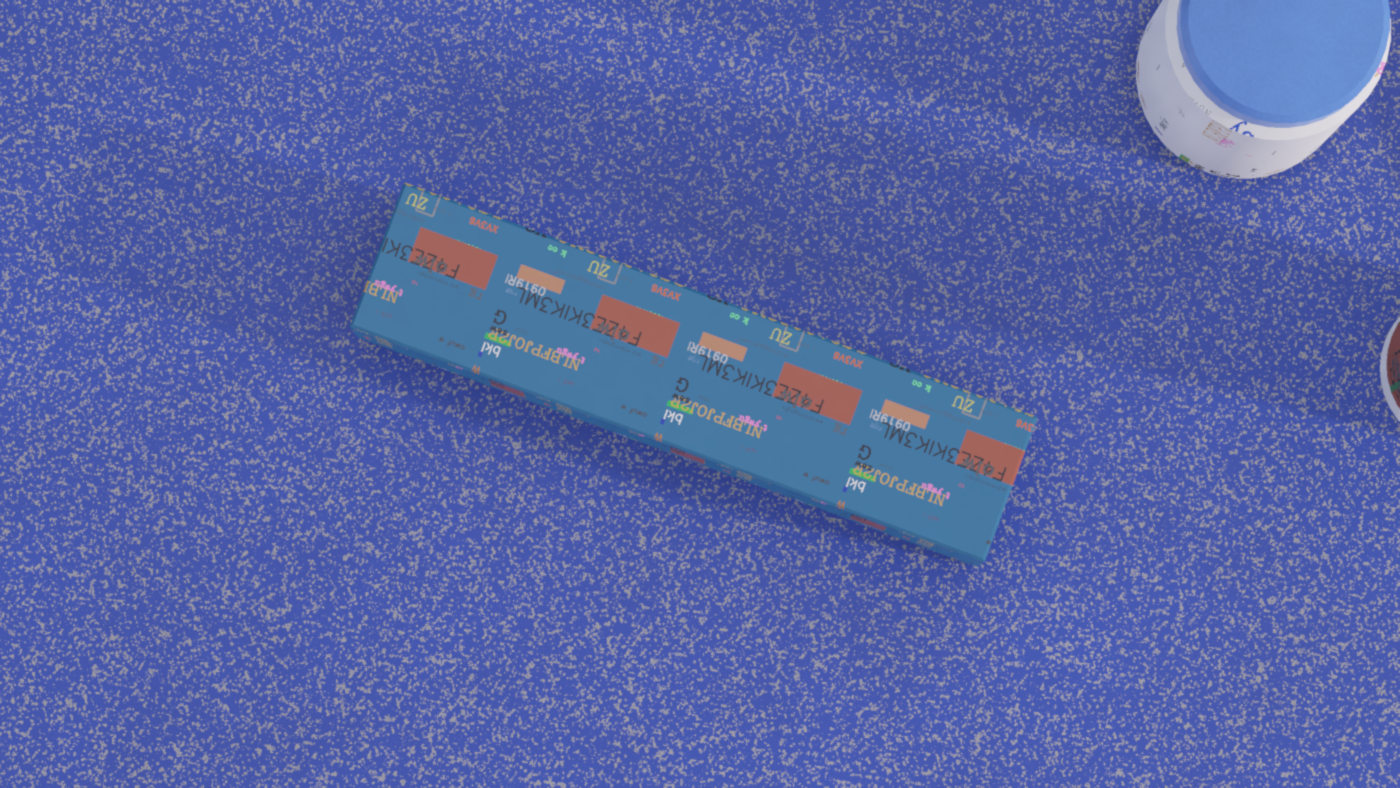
Depth of the box seen at (x=692, y=375) from the viewer (feet)? No need to be exact.
about 5 feet
Can you tell how far the point at (x=201, y=635) is from the camera (feet)? No need to be exact.
about 5 feet
depth of the point at (x=1328, y=291)
Give it in feet. No need to be exact.
about 5 feet
what depth is the point at (x=1342, y=92) at
Give it in feet. No need to be exact.
about 5 feet
What's the distance from my viewpoint to the point at (x=522, y=383) (feet)? No need to be exact.
about 5 feet
Guess how far the point at (x=687, y=335) is from the lens. Give it in feet. No need to be exact.
about 5 feet
Less than 8 feet from the camera: is that where the point at (x=897, y=232) is?
yes
